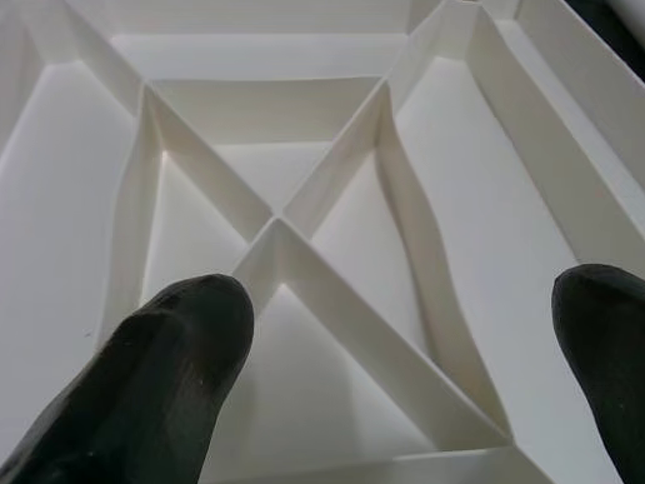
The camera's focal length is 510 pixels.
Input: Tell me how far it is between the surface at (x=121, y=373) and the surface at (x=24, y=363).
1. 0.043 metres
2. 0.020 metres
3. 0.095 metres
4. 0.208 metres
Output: 3
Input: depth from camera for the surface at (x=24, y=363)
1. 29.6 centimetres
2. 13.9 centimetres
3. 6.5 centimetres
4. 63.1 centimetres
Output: 2
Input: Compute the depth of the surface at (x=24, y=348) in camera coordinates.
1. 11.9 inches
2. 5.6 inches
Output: 2
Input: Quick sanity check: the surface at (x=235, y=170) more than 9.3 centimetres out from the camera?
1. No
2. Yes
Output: 2
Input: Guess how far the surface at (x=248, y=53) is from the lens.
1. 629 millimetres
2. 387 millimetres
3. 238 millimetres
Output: 3
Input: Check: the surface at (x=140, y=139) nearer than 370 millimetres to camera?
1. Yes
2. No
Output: 1
